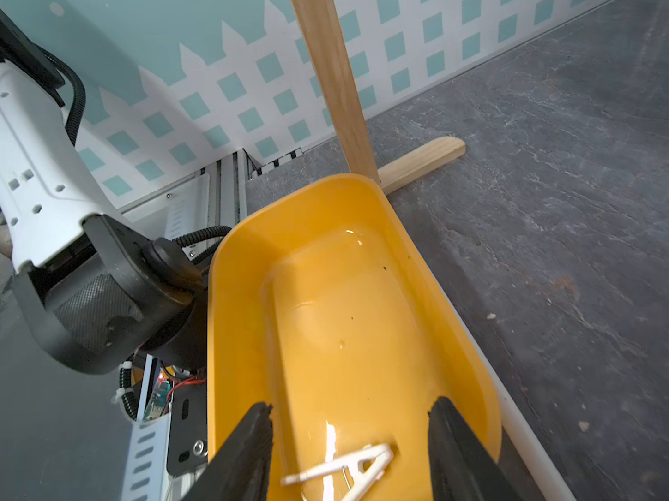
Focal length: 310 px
How far is the white plastic clothespin in front of your fingers, counting only the direction they point?
Options: 2.6 inches | 4.6 inches | 1.4 inches | 0.8 inches
2.6 inches
For the gripper to line up with the white plastic clothespin, what vertical move in the gripper frame is needed?
Options: down 4.6 inches | up 4.6 inches
down 4.6 inches
Left/right offset of the white plastic clothespin with respect to the end effector?
Options: right 0.8 inches | left 0.8 inches
right 0.8 inches
